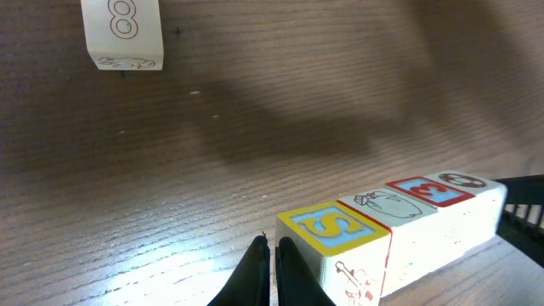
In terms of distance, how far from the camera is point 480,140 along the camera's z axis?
0.274 m

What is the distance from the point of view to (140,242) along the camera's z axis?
0.148m

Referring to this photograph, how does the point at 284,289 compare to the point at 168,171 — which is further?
the point at 168,171

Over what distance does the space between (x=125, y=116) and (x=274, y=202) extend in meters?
0.101

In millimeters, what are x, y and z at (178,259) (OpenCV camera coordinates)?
(-55, 60, 156)

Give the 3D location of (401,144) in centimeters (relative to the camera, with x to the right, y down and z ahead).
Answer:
(10.6, -0.7, 22.8)

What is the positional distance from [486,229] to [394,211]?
0.197 feet

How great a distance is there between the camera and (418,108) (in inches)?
9.32

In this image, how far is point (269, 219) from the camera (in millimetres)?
179

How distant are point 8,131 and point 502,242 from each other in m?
0.411

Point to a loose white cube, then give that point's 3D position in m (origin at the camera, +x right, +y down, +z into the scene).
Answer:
(125, 31), at (-0.065, -0.053, 0.119)

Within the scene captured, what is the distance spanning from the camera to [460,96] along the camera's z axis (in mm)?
260

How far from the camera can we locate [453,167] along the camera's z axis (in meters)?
0.256

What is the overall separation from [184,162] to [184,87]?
0.043 metres

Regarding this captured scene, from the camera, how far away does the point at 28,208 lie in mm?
129

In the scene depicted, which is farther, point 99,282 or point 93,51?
point 99,282

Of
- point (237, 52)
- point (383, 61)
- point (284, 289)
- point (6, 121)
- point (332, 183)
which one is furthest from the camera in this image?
point (383, 61)

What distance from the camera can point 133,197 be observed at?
147 millimetres
